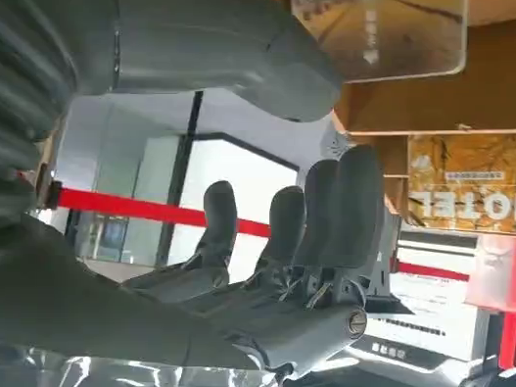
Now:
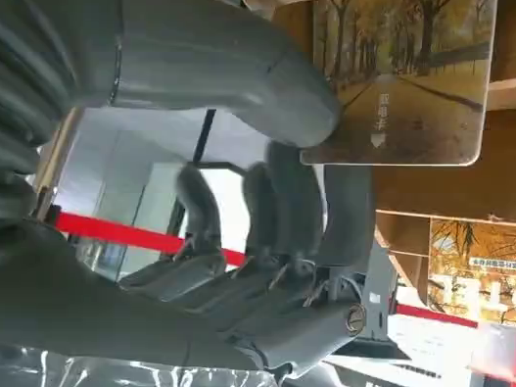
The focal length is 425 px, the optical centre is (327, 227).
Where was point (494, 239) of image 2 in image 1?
[466, 153]
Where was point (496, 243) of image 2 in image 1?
[468, 156]
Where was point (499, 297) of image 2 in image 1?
[473, 206]
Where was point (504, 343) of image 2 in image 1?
[498, 277]
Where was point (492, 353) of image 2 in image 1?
[484, 288]
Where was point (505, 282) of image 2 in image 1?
[478, 192]
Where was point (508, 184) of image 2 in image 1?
[474, 96]
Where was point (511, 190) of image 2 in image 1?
[476, 101]
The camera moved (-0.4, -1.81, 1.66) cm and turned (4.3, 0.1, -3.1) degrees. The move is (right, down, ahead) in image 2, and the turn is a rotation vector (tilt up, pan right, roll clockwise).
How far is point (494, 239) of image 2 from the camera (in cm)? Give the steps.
In image 1: (466, 153)
Lens distortion: small
Without the rotation = (466, 153) rotated by (-4.3, -0.1, 3.1) degrees = (467, 193)
Disparity in y = 193 - 239 = -46 px
Pixels from centre = 193 - 227 = -34 px
Depth = (focal length * move down - pixels from centre * move ahead) / disparity = (425 * (-1.81) - (-34) * 1.66) / (-46) = (-769.25 - (-56.44)) / (-46) = -712.81 / (-46) = 15.5 cm
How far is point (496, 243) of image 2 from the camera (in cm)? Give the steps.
In image 1: (468, 156)
Lens distortion: small
Without the rotation = (468, 156) rotated by (-4.3, -0.1, 3.1) degrees = (469, 196)
Disparity in y = 196 - 243 = -47 px
Pixels from centre = 196 - 227 = -31 px
Depth = (focal length * move down - pixels from centre * move ahead) / disparity = (425 * (-1.81) - (-31) * 1.66) / (-47) = (-769.25 - (-51.46)) / (-47) = -717.79 / (-47) = 15.3 cm
